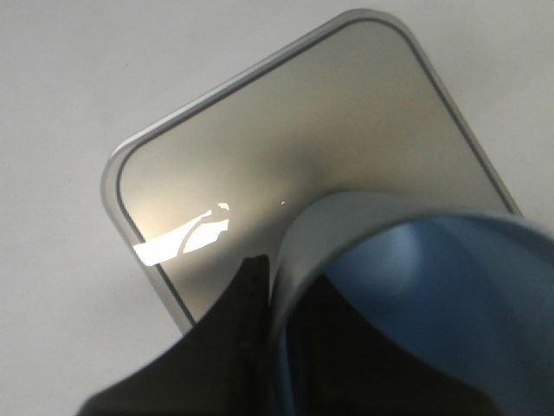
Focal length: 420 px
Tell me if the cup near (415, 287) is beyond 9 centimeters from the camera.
yep
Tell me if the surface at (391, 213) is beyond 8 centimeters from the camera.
yep
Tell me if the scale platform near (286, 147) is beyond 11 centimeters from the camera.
yep
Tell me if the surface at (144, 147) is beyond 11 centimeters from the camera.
yep
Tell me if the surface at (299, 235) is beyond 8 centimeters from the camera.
yep
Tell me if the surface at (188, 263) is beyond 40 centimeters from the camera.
nope
